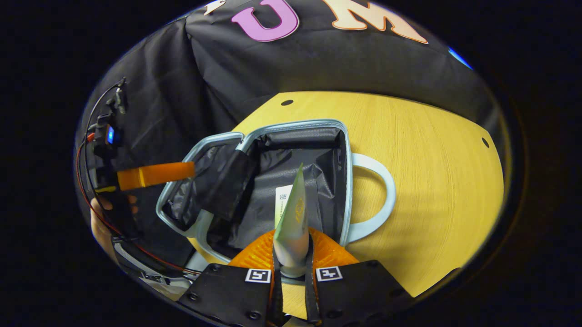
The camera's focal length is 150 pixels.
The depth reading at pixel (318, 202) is 10 inches.
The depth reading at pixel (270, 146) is 14 inches.
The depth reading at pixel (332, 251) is 4 inches.
